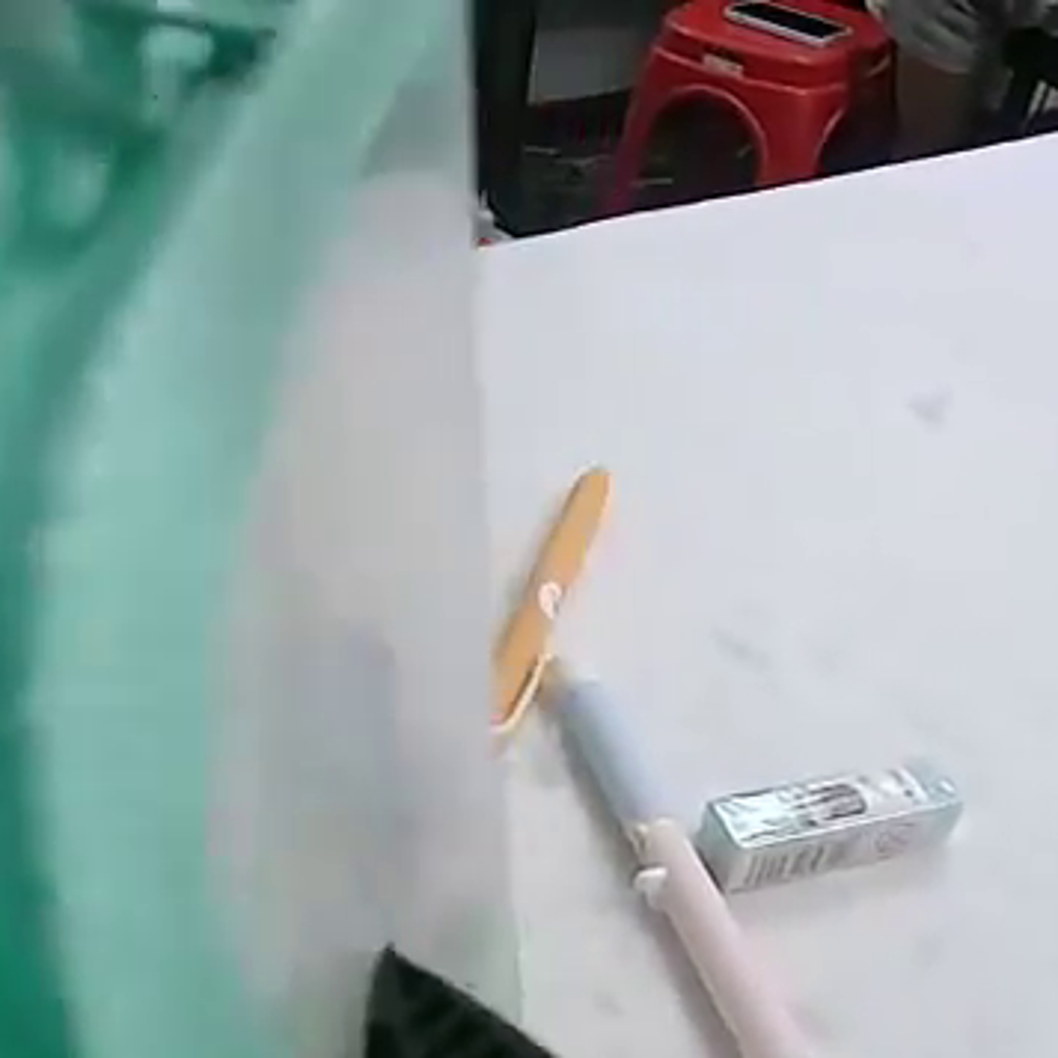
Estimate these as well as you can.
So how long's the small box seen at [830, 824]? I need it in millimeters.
Approx. 60 mm.
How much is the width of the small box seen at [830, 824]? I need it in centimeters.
Approx. 2 cm.
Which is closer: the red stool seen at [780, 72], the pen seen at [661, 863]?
The pen.
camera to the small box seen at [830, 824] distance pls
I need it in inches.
Approx. 12 in.
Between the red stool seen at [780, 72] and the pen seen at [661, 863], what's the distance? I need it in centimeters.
Approx. 178 cm.
